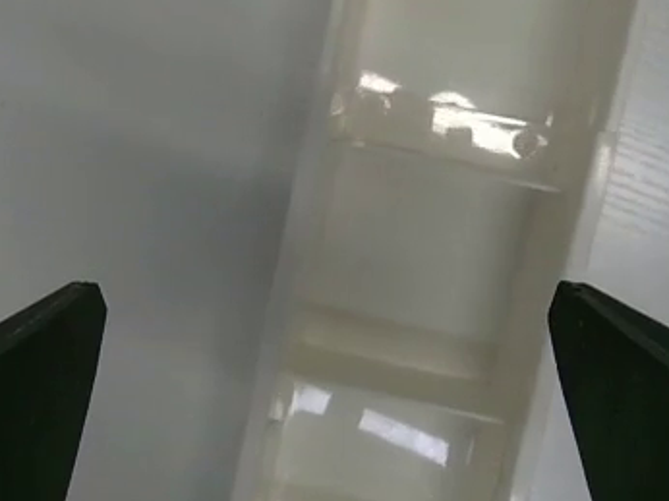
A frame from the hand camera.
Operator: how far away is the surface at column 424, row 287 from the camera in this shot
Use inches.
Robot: 12.3 in
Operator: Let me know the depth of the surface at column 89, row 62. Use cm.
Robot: 30.8 cm
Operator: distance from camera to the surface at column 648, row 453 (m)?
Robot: 0.107 m
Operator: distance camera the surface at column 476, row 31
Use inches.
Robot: 11.5 in
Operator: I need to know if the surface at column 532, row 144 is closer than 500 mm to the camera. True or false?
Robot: true
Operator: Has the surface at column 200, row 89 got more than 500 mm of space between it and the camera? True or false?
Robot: false
